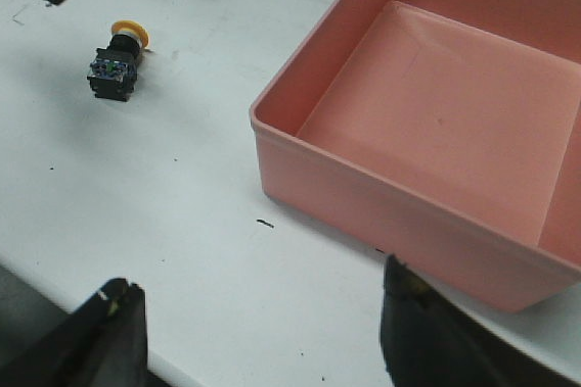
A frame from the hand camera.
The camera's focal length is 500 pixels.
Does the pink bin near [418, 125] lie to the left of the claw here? no
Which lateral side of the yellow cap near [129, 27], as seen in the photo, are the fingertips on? right
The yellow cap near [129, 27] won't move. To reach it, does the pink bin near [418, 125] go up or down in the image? up
